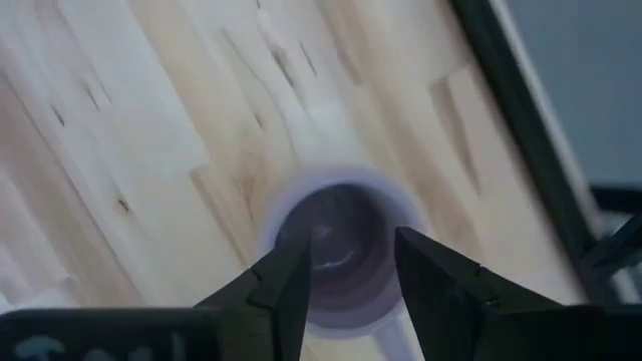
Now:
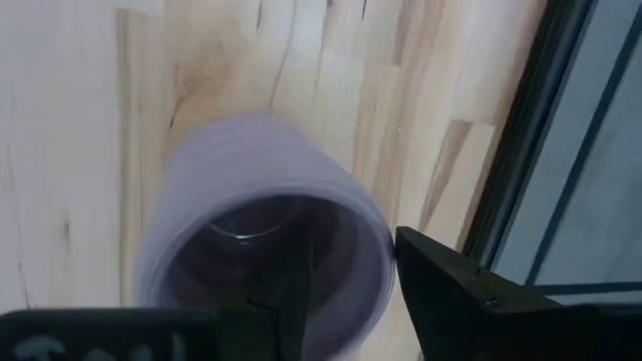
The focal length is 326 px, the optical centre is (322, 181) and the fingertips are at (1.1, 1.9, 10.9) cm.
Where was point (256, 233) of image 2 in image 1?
[336, 260]
